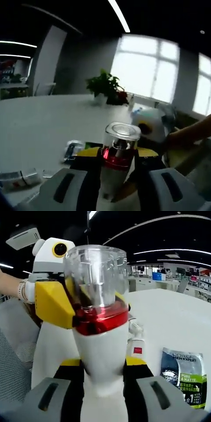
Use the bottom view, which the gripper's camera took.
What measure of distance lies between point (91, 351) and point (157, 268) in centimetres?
623.9

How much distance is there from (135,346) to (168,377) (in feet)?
0.285

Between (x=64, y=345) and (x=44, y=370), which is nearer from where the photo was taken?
(x=44, y=370)

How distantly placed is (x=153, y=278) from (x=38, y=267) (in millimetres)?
2847

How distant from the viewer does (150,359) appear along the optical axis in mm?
151

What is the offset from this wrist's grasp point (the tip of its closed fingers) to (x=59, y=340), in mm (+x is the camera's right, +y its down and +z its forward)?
(-139, 13, 105)

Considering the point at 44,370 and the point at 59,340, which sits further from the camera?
the point at 59,340

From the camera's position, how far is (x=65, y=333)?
0.876 ft

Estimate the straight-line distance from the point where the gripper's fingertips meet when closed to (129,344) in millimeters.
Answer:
54

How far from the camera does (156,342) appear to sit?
190mm

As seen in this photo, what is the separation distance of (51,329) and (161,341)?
340mm

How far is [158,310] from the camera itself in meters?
0.352

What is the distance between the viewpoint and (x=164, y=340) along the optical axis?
18.8 centimetres

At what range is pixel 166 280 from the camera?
2474 millimetres

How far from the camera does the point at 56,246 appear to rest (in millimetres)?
97

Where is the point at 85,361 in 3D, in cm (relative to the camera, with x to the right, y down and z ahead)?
(-1.6, 3.6, 6.8)

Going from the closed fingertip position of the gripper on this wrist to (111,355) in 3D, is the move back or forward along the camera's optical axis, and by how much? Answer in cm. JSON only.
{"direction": "back", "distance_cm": 6.5}

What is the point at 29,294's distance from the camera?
72 millimetres

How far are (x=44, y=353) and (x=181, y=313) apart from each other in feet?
1.678

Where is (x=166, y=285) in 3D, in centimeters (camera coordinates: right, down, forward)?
(191.6, -96.3, 231.5)

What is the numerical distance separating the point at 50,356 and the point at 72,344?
2.57 inches

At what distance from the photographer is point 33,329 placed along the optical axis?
0.870 ft

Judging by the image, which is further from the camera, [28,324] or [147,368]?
[28,324]

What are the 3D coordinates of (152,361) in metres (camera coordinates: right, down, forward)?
(0.091, 0.085, 0.146)

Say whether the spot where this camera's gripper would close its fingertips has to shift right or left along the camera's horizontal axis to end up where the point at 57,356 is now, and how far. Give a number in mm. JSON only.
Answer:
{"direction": "left", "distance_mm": 117}

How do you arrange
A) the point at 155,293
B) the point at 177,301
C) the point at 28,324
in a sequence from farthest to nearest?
the point at 155,293
the point at 177,301
the point at 28,324

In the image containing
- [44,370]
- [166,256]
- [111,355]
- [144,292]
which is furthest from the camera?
[166,256]
